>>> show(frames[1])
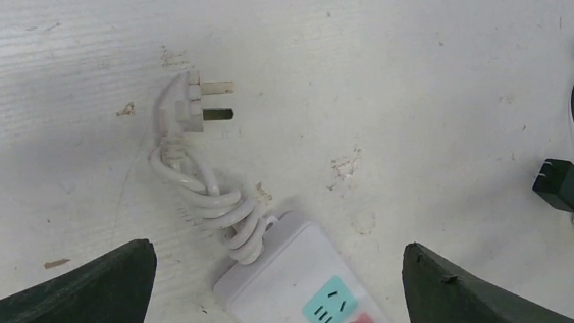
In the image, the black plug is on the right.
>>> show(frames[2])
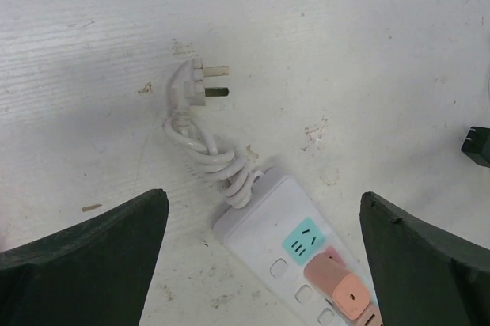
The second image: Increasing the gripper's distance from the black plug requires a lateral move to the left.
